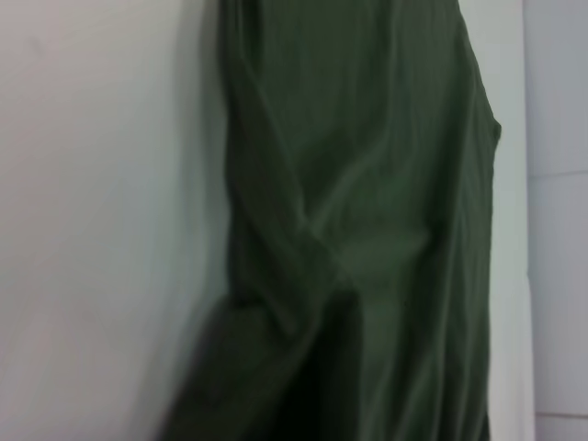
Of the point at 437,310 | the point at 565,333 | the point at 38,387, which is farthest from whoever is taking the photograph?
the point at 565,333

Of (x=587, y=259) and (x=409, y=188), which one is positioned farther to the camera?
(x=587, y=259)

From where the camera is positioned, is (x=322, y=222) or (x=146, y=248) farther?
(x=322, y=222)

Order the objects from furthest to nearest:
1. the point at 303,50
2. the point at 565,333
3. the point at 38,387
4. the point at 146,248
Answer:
the point at 565,333 > the point at 303,50 > the point at 146,248 > the point at 38,387

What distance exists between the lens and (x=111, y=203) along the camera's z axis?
0.16 m

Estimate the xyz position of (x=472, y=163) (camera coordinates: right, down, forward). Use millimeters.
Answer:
(187, -62, 569)

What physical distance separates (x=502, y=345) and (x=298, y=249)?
1.664 ft

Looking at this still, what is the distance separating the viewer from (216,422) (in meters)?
0.17

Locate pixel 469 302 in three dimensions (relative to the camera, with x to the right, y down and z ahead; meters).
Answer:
(0.150, 0.065, 0.468)

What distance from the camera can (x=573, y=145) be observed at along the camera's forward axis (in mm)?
921

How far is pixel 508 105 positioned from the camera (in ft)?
2.67

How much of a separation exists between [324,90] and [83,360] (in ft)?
0.60

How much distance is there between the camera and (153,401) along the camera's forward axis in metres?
0.17

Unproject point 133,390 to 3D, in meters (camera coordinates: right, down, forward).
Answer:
(-0.045, 0.048, 0.163)

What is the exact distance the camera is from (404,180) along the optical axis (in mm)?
377

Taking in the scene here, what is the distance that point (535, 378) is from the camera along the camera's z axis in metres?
0.81

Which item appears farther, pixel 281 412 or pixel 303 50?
pixel 303 50

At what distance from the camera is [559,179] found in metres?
0.91

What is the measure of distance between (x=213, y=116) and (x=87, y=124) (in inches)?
2.33

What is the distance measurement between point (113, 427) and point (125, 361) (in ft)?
0.06

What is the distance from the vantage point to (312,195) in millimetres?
256

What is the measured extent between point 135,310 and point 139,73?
0.241 ft

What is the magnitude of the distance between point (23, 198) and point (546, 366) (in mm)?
837
